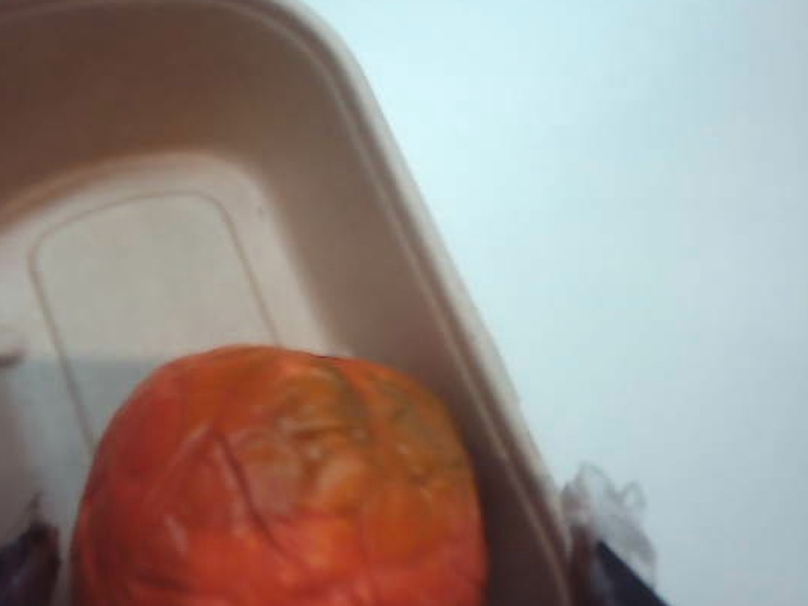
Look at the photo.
**Question:** up or down, gripper frame, gripper line to the orange, how far
Answer in cm.
**Answer:** 0.7 centimeters up

**Question:** Distance from the end of the fingers to the lunchbox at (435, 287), please.
(A) 20.2 centimeters (B) 11.4 centimeters (C) 6.5 centimeters (D) 3.6 centimeters
**Answer:** C

**Question:** Measure the sideways offset of the orange from the jaws. Answer in cm.
**Answer:** 0.3 centimeters left

